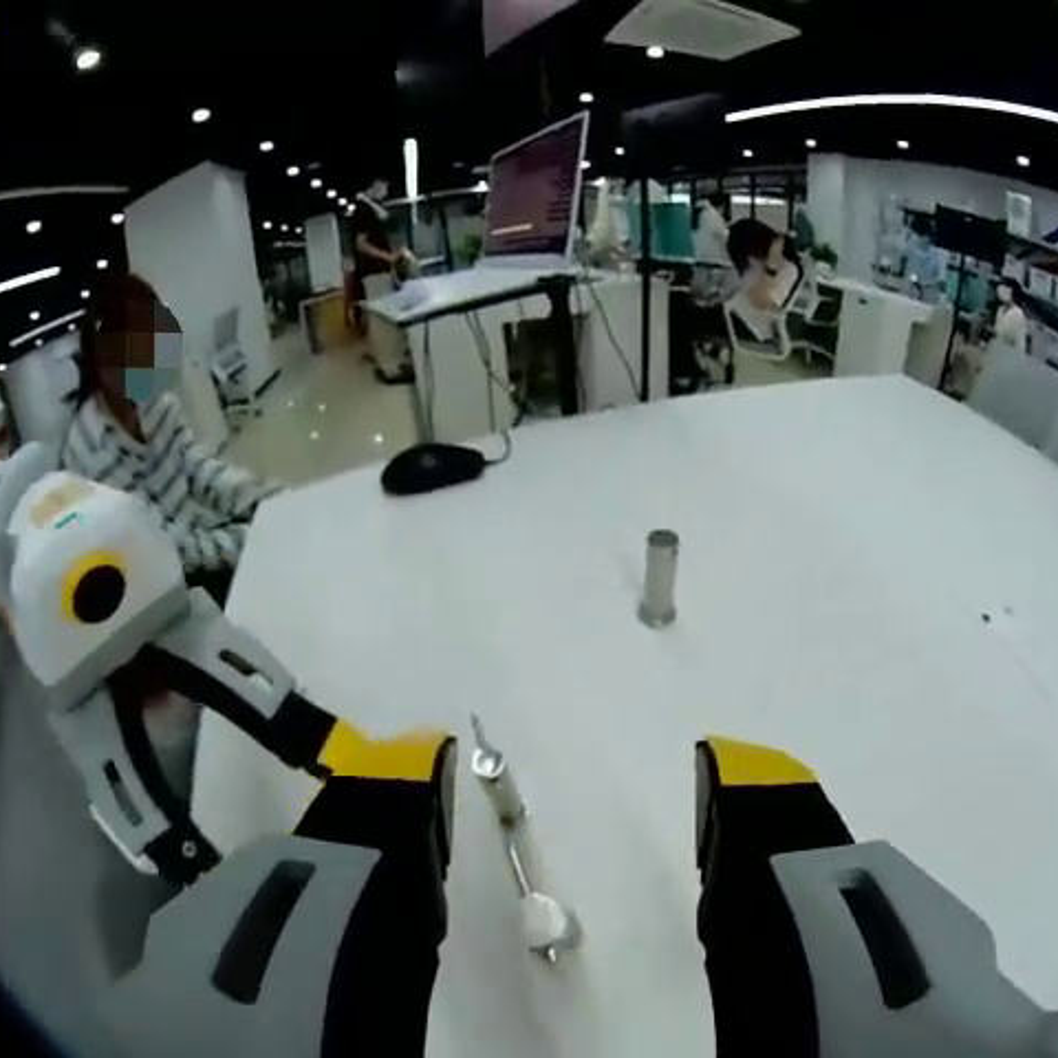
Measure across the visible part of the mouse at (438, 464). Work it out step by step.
Real size ≈ 10.8 cm
Edge pixels: (381, 476), (483, 456)
Apparent size = √((483 - 381)² + (476 - 456)²) = 104 px
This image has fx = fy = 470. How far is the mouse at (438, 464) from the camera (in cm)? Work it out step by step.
Distance from the camera = focal length · real size / apparent size = 470 · 10.8 / 104 = 48.8 cm
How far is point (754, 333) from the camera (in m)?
1.970
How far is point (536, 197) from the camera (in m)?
0.570
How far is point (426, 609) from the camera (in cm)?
32.5
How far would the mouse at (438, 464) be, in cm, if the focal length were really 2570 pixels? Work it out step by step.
Distance from the camera = focal length · real size / apparent size = 2570 · 10.8 / 104 = 266.9 cm
